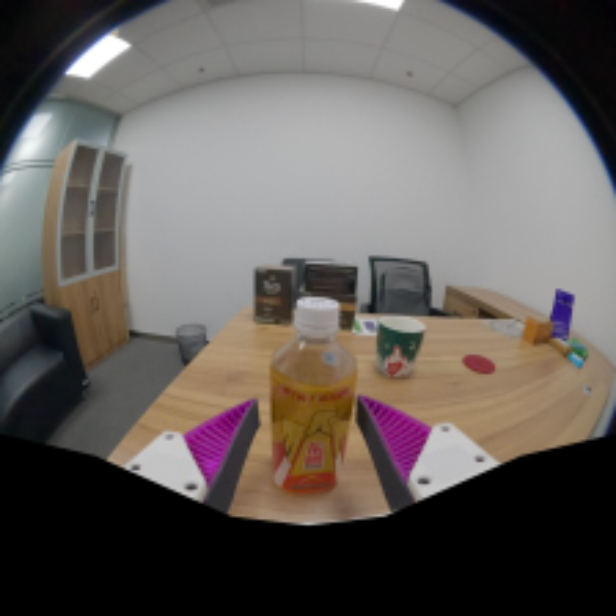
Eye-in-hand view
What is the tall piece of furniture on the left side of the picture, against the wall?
It is a wooden cabinet with glass-paned upper doors.
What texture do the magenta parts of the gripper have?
The magenta parts of the gripper have a ribbed texture.
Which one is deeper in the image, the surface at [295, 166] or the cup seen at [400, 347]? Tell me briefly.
The more distant is the surface at [295, 166].
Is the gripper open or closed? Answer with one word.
Open
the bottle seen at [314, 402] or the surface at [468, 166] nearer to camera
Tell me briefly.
The nearer one is the bottle seen at [314, 402].
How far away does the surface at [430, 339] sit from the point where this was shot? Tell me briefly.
Its depth is about 1.9 feet.
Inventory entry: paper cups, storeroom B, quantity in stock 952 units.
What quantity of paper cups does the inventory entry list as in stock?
The entry lists 952 units of paper cups in stock.
